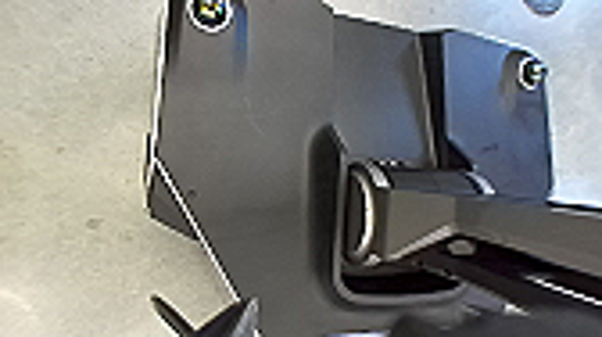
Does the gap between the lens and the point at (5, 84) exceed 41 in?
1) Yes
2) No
2)
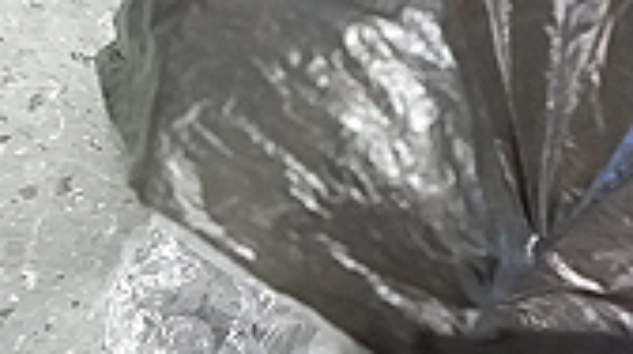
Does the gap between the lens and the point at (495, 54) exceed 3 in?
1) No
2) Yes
2)
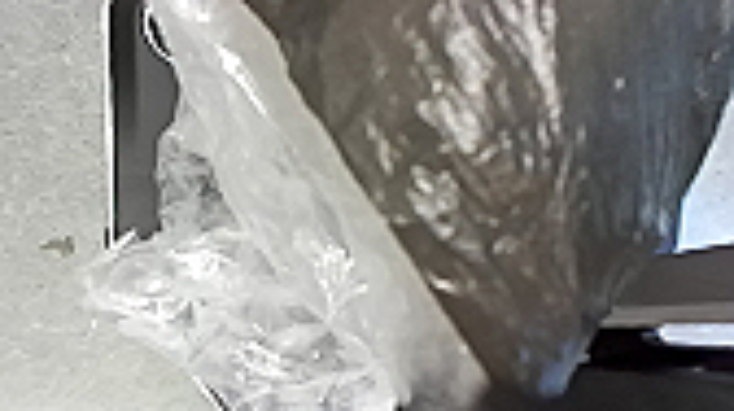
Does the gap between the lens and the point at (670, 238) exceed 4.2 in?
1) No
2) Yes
2)
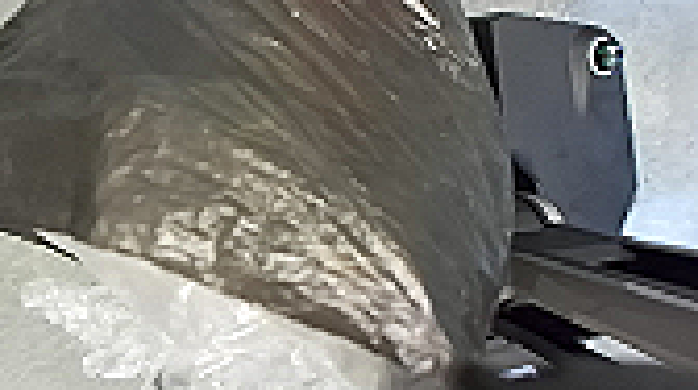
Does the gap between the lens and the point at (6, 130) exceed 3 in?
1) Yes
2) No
1)
